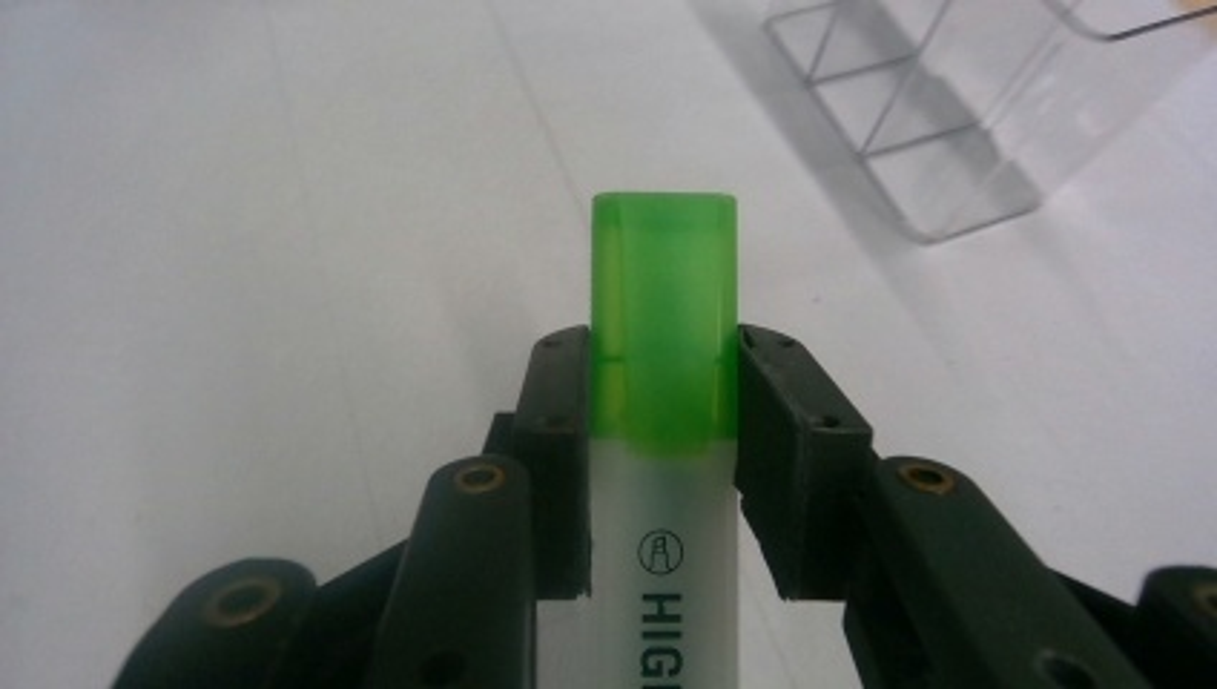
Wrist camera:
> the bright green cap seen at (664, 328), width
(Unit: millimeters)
21 mm
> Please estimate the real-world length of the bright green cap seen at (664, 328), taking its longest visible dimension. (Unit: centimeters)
3.9 cm
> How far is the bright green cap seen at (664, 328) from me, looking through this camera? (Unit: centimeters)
9.2 cm
